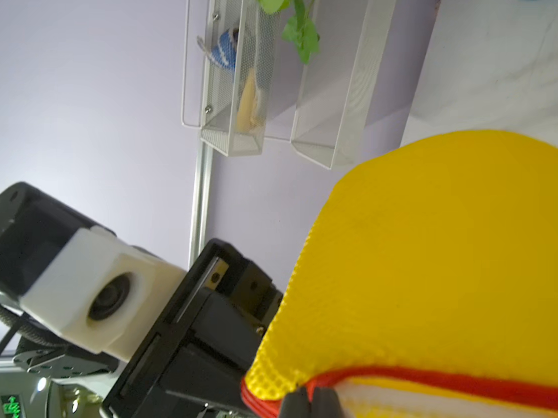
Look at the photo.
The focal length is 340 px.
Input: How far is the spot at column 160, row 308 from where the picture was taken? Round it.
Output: 20 cm
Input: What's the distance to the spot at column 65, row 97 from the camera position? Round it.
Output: 61 cm
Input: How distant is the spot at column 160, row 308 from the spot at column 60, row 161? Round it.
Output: 57 cm
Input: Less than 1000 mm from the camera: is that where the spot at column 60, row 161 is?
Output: yes
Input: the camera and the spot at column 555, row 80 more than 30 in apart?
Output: no
